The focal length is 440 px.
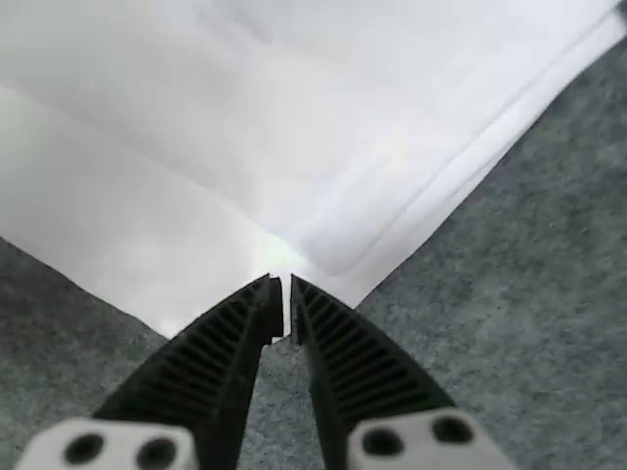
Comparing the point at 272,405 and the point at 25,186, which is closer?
the point at 25,186

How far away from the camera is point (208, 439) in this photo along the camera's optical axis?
77mm

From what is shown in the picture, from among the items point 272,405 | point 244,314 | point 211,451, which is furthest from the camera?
point 272,405

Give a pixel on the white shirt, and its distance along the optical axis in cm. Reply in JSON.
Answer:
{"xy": [294, 127], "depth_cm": 15.9}

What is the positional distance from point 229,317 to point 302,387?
9.2cm

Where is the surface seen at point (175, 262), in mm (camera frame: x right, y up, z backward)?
(-52, -14, -175)

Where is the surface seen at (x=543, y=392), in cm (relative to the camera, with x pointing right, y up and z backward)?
(9.9, -6.9, -18.8)

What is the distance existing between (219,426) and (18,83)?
14.1 centimetres

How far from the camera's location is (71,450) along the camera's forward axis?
0.235 ft

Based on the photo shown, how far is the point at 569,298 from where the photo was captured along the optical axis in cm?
16.9

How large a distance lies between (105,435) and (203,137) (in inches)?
4.41

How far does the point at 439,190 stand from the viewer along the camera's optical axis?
0.510ft

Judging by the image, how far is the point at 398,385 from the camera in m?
0.09

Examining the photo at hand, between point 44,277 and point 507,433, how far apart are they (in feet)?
0.68

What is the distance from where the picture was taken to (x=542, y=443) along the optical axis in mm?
200

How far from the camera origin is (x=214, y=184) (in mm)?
170

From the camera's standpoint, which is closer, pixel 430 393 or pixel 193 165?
pixel 430 393

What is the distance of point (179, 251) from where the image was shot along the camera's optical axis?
6.86 inches
